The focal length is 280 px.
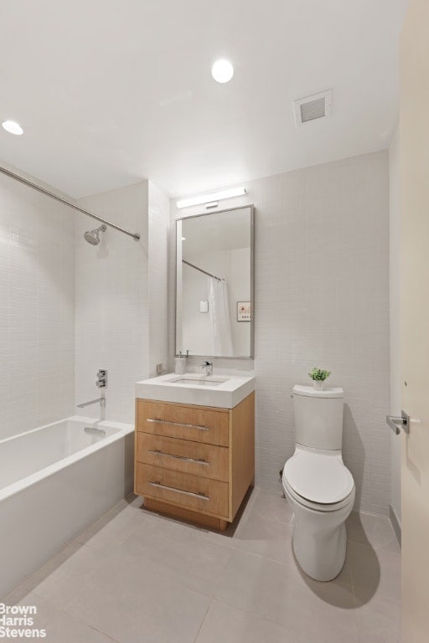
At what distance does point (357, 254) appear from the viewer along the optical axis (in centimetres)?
197

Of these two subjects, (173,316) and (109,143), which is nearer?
(109,143)

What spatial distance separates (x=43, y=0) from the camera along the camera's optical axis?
107 cm

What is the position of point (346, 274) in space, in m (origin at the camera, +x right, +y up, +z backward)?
(0.93, 0.33, -1.99)

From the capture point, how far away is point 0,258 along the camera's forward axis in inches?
79.5

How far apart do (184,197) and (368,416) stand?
2.29 meters

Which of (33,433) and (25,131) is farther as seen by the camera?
(33,433)

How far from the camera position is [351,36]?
1.19 metres

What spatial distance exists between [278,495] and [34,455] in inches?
73.2

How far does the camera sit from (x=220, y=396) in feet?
5.61

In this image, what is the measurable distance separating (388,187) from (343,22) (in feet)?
3.41

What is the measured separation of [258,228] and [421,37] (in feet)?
5.25

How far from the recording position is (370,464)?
6.29ft

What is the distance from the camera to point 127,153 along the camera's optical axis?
197cm

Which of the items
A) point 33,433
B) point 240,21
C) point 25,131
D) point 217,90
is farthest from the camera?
point 33,433

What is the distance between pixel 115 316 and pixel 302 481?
183 cm

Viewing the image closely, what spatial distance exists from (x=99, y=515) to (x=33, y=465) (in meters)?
0.70

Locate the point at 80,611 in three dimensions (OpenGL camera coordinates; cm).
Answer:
(-58, -125, -123)

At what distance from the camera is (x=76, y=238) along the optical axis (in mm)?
2629

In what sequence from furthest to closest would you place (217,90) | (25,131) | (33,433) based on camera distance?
1. (33,433)
2. (25,131)
3. (217,90)

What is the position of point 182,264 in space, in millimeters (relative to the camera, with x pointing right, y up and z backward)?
(-284, 505, -2500)

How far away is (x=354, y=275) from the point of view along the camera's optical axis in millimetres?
1968

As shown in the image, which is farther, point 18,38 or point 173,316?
point 173,316
